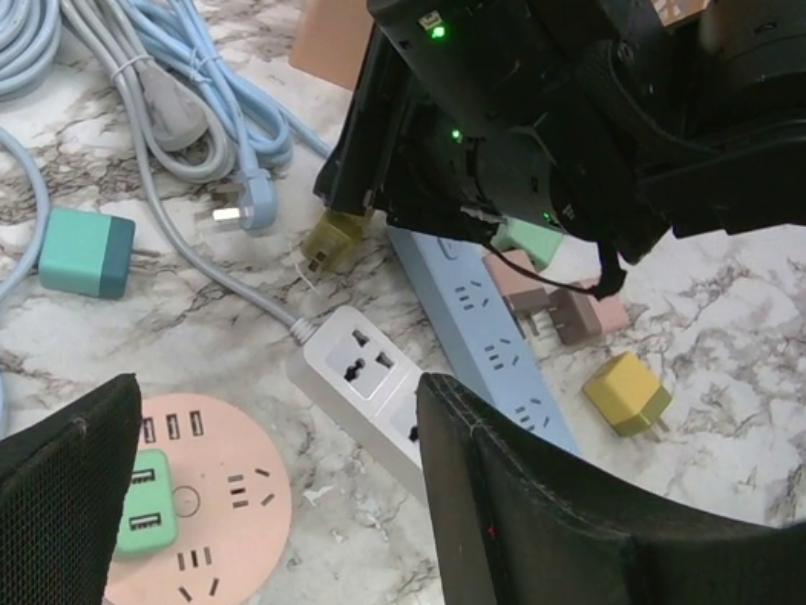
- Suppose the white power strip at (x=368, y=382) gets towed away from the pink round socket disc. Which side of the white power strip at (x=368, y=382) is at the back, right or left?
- Left.
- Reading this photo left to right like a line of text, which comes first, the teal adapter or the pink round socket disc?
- The teal adapter.
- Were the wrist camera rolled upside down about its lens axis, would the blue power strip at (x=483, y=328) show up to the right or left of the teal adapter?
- Left.
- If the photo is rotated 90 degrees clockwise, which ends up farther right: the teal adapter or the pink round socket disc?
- The teal adapter.
